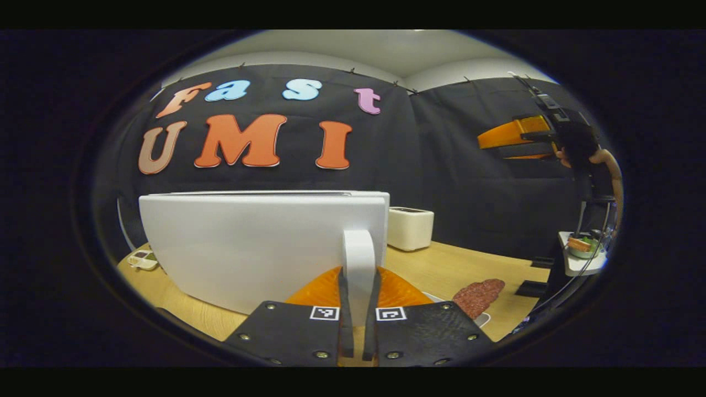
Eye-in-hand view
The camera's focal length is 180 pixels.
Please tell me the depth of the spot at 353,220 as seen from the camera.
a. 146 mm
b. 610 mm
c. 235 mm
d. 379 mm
a. 146 mm
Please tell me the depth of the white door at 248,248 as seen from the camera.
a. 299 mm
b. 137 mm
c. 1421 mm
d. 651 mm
b. 137 mm
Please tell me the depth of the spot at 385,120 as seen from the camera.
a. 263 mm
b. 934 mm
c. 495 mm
b. 934 mm
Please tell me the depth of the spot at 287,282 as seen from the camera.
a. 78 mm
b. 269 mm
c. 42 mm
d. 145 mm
d. 145 mm
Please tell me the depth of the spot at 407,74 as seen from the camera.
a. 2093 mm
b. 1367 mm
b. 1367 mm
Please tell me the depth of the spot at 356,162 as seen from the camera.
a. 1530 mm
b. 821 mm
b. 821 mm
